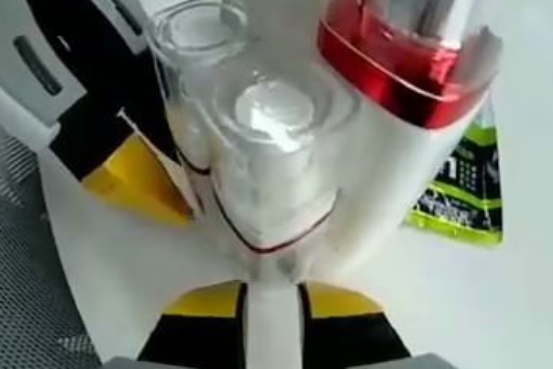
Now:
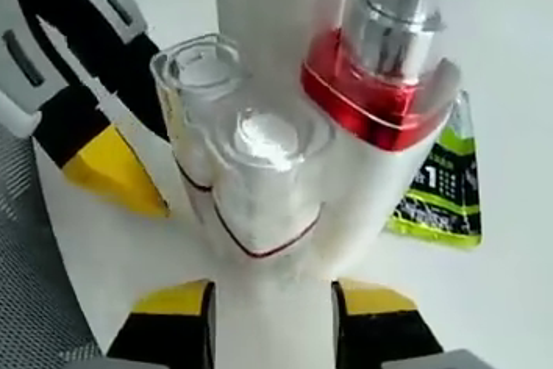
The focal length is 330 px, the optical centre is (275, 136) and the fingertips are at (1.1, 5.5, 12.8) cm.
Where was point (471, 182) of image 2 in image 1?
[492, 175]
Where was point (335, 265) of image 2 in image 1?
[350, 260]
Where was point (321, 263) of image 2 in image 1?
[334, 258]
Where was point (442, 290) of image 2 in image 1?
[460, 287]
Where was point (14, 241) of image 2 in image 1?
[12, 223]
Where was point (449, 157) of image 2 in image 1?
[470, 147]
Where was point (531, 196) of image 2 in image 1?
[552, 192]
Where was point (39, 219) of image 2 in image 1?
[38, 205]
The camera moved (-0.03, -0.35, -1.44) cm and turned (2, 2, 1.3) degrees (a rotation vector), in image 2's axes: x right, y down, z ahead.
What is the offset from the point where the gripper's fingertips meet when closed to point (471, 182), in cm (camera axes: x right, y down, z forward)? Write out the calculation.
Same point in image 1: (492, 175)
Lens distortion: too large to triangulate
Depth by eye ~ 20.3 cm
Right of the camera ~ 13.9 cm
Down from the camera ~ 3.3 cm
From the fingertips = (right, down, depth) - fingertips = (13.9, 3.3, 20.3) - (1.1, 5.5, 12.8) = (12.8, -2.2, 7.5) cm
Would closing now pinch that exact spot? no
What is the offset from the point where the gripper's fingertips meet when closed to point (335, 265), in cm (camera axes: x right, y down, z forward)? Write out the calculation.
Same point in image 1: (350, 260)
Lens distortion: small
Without the rotation = (350, 260) rotated by (-2, -2, -1.3) degrees = (342, 271)
Shift in x = 342 - 335 = 7 px, too small to triangulate
Depth by eye ~ 14.7 cm
Right of the camera ~ 2.8 cm
Down from the camera ~ 6.1 cm
From the fingertips = (right, down, depth) - fingertips = (2.8, 6.1, 14.7) - (1.1, 5.5, 12.8) = (1.7, 0.6, 1.9) cm
Would closing now pinch that exact spot? no
